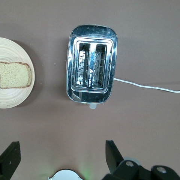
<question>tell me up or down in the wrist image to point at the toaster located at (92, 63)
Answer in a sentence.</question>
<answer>Head up to aim at the toaster located at (92, 63).</answer>
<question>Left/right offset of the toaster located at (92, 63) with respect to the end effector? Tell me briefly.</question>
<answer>Close to 7.7 cm right.</answer>
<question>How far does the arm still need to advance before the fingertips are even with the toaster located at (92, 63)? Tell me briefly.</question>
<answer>Around 31.1 cm to go.</answer>
